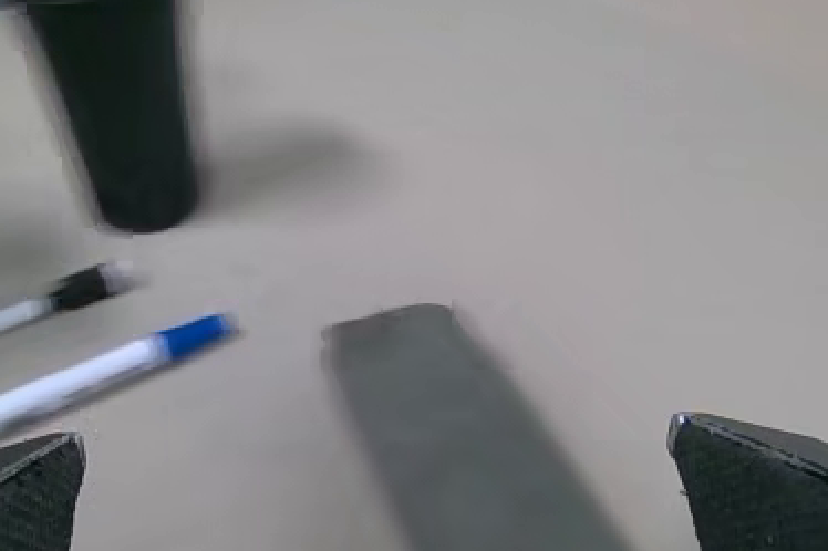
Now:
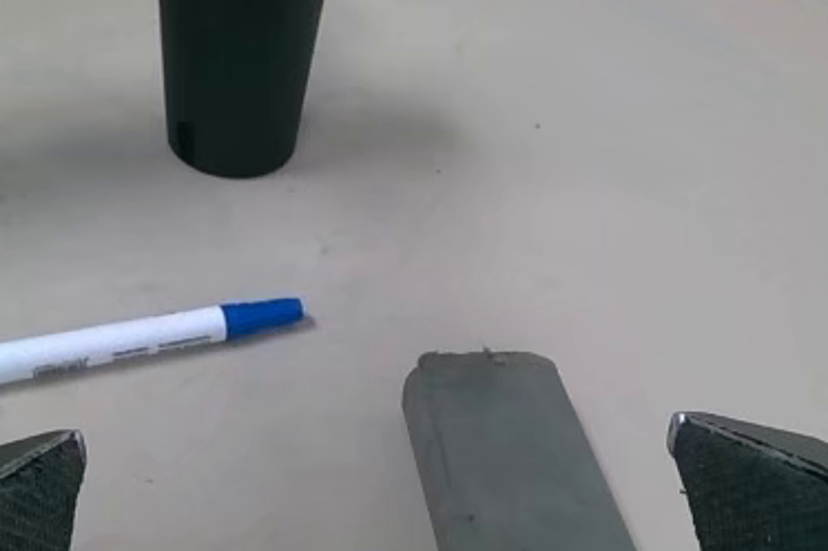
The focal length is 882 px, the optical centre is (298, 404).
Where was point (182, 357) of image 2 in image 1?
[126, 388]
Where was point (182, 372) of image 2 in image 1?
[127, 399]
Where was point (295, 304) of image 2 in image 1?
[218, 319]
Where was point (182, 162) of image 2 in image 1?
[108, 229]
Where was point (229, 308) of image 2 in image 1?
[160, 335]
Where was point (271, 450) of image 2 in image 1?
[214, 443]
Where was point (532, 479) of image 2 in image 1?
[445, 404]
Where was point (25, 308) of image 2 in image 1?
out of view
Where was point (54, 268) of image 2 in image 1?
[3, 343]
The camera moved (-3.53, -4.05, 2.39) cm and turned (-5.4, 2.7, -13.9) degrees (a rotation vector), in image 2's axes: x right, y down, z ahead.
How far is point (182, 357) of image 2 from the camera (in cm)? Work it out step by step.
In image 1: (126, 388)
Lens distortion: small
Without the rotation = (126, 388) rotated by (5.4, -2.7, 13.9) degrees = (100, 258)
Shift in y = 258 − 357 = -99 px
Pixels from centre = 258 − 404 = -146 px
Depth = (focal length × move down − pixels from centre × move ahead) ÷ shift = (882 × (-4.05) − (-146) × 2.39) ÷ (-99) = (-3572.1 − (-348.94)) ÷ (-99) = -3223.16 ÷ (-99) = 32.6 cm
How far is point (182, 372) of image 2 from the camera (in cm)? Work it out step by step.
In image 1: (127, 399)
Lens distortion: small
Without the rotation = (127, 399) rotated by (5.4, -2.7, 13.9) degrees = (99, 269)
Shift in y = 269 − 372 = -103 px
Pixels from centre = 269 − 404 = -135 px
Depth = (focal length × move down − pixels from centre × move ahead) ÷ shift = (882 × (-4.05) − (-135) × 2.39) ÷ (-103) = (-3572.1 − (-322.65)) ÷ (-103) = -3249.45 ÷ (-103) = 31.5 cm
